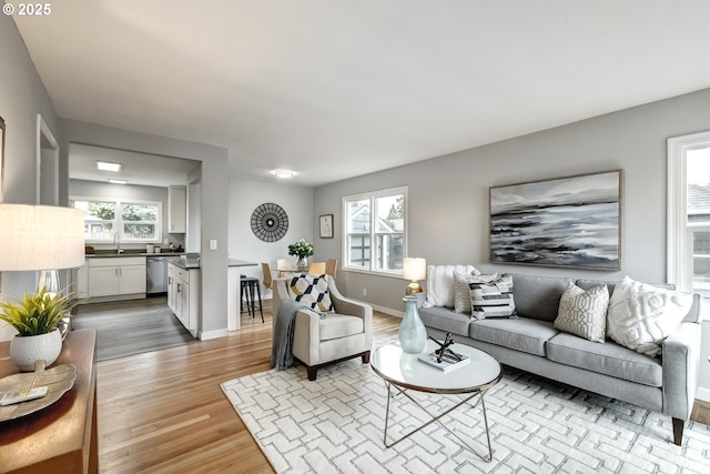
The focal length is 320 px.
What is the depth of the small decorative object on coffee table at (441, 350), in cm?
217.6
